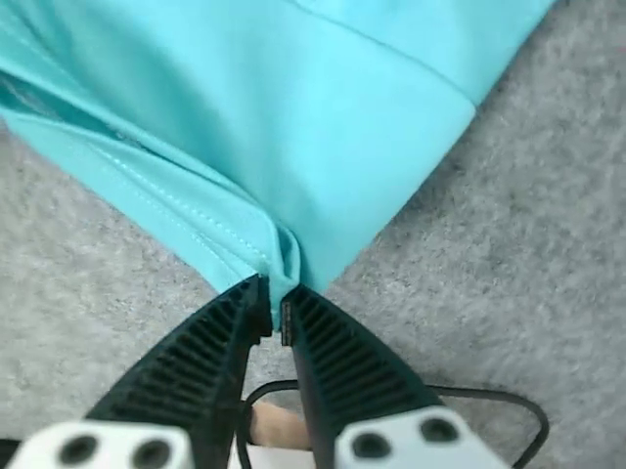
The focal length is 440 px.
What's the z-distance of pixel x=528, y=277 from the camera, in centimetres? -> Roughly 16.1 cm.
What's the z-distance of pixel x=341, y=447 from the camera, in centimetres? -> Roughly 7.4 cm.
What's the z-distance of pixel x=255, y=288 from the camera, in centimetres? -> Roughly 12.4 cm.
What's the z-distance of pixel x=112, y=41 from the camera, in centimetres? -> Roughly 13.4 cm.
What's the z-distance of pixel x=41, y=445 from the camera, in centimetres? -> Roughly 7.2 cm.
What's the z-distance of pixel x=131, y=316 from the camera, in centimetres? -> Roughly 18.1 cm.
